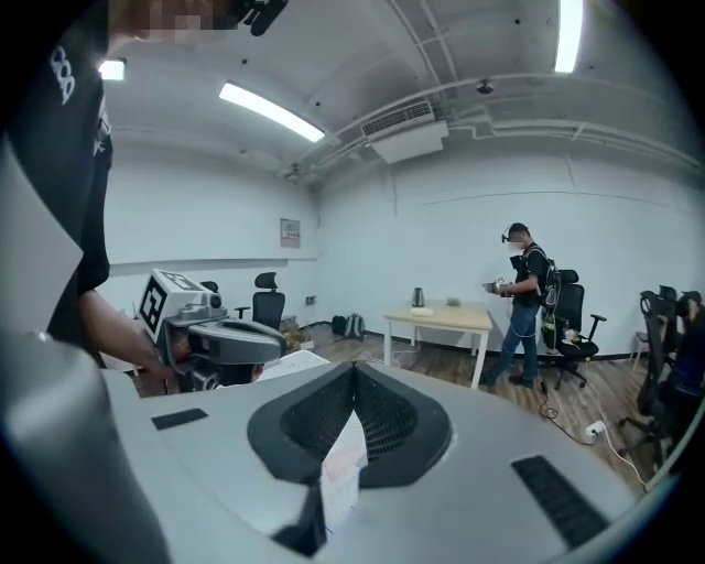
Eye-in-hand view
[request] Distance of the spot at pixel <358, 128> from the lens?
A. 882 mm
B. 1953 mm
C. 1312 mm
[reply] B.
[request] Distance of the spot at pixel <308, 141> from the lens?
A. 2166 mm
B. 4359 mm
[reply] A.
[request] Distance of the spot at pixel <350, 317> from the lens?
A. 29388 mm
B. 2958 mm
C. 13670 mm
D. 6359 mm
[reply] B.
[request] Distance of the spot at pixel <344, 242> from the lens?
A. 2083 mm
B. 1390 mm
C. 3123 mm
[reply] C.
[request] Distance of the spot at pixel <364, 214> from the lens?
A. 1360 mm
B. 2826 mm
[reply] B.
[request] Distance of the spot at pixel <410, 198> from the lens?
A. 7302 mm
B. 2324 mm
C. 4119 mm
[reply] B.
